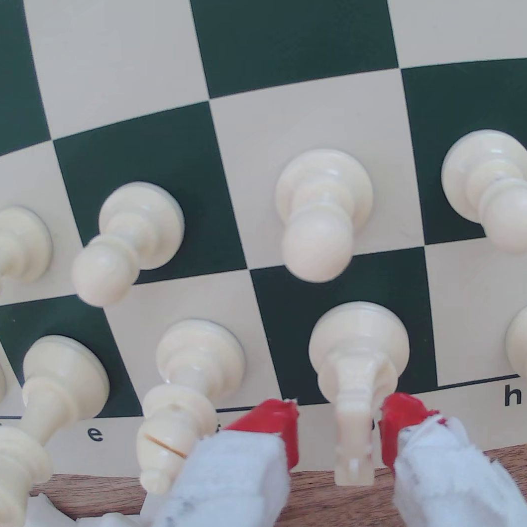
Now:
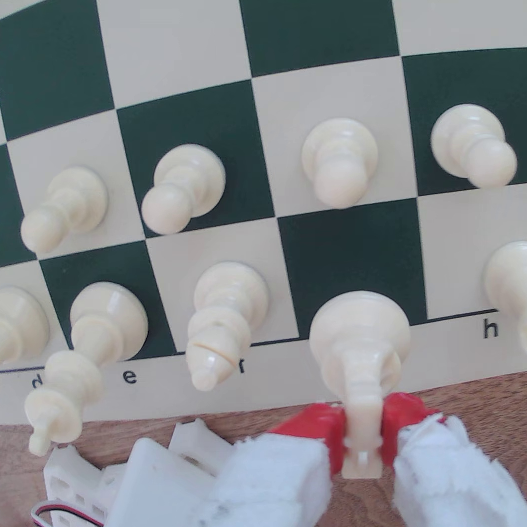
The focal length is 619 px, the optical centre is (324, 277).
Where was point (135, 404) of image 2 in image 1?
[102, 463]
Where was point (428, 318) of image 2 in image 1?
[438, 385]
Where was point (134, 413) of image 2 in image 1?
[104, 472]
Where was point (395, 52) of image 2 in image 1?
[393, 64]
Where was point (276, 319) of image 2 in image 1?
[255, 383]
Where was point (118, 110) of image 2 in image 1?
[55, 141]
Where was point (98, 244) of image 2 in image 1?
[47, 295]
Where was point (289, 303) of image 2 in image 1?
[270, 366]
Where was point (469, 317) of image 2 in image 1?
[487, 383]
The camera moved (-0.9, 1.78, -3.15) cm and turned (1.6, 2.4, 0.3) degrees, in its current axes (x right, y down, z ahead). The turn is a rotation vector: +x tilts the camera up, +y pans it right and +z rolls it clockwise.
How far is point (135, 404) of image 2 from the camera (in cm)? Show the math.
Same point in image 1: (102, 463)
Lens distortion: too large to triangulate
Depth by eye ≈ 18.8 cm
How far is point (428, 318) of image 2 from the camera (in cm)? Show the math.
Same point in image 1: (438, 385)
Lens distortion: small
With the camera's turn undone = (438, 385) rotated by (-1.6, -2.4, -0.3) degrees = (413, 402)
Disparity in y = 402 - 318 = 84 px
Pixels from centre = 402 - 277 = 125 px
Depth = (focal length × move down - pixels from centre × move ahead) / disparity = (619 × 1.78 - 125 × (-3.15)) / 84 = (1101.82 - (-393.75)) / 84 = 1495.57 / 84 = 17.8 cm
